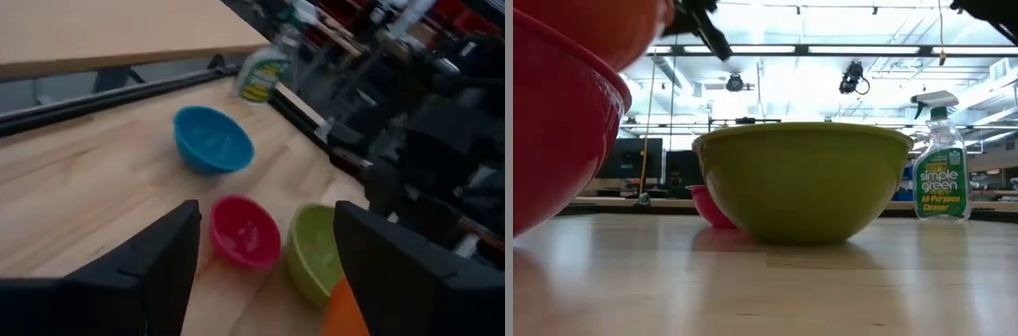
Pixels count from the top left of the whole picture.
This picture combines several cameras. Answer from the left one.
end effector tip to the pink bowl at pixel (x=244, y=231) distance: 40 cm
